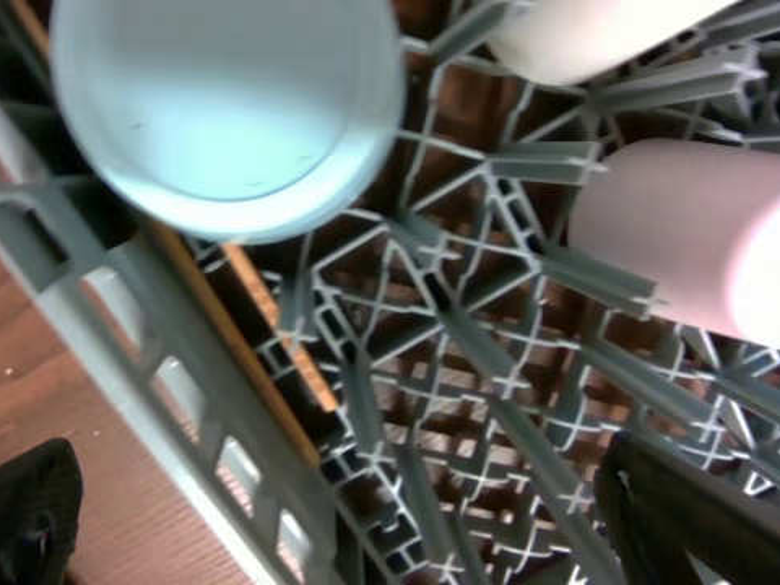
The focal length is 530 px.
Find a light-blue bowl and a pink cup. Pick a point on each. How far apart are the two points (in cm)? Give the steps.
Light-blue bowl: pixel (223, 104), depth ≈ 14.7 cm
Pink cup: pixel (725, 236), depth ≈ 15.9 cm
Offset across the image ≈ 15.4 cm
Depth offset = 15.9 - 14.7 = 1.2 cm
Distance = √(offset across the image² + depth offset²) = √(15.4² + 1.2²) = 15.4 cm
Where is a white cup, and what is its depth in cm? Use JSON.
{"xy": [595, 31], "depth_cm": 17.1}
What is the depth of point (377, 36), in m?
0.147
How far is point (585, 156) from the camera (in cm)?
16.0
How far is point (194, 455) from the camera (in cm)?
17.4
